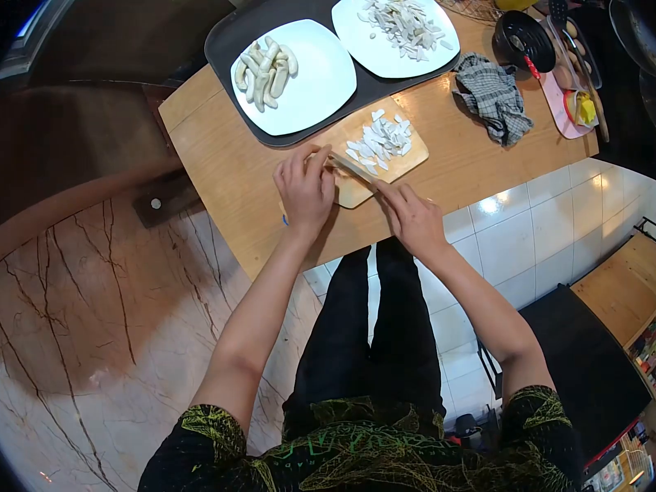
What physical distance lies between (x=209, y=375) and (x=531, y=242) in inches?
60.40

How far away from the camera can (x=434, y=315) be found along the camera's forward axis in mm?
1370

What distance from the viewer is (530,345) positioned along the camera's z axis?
0.28 m

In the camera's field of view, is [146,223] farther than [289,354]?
No

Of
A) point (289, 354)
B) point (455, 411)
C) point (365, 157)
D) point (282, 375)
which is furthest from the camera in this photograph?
point (455, 411)

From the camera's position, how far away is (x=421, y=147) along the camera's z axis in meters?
0.43

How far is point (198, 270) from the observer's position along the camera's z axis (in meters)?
0.64

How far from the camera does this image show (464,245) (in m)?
1.15

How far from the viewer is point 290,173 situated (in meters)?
0.39

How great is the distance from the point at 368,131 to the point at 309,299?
96.1 centimetres

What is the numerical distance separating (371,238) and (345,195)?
4.52 inches

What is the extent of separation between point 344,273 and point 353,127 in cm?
54.7

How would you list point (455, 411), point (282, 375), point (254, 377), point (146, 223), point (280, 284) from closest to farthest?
point (254, 377), point (280, 284), point (146, 223), point (282, 375), point (455, 411)

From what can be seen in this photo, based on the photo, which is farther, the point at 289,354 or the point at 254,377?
the point at 289,354

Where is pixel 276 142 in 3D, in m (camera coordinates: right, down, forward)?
(-0.099, -0.199, 0.447)

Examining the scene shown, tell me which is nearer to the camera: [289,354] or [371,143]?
[371,143]

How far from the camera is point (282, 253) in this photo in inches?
16.56

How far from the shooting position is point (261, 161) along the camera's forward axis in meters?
0.47

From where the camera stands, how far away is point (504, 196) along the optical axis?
1.03 metres

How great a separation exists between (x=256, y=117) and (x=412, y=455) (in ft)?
2.36

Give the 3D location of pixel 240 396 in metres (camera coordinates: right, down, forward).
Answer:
(-0.113, 0.188, 0.263)

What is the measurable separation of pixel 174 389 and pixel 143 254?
0.31 meters

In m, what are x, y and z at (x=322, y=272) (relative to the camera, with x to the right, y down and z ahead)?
(-0.029, 0.136, 1.296)
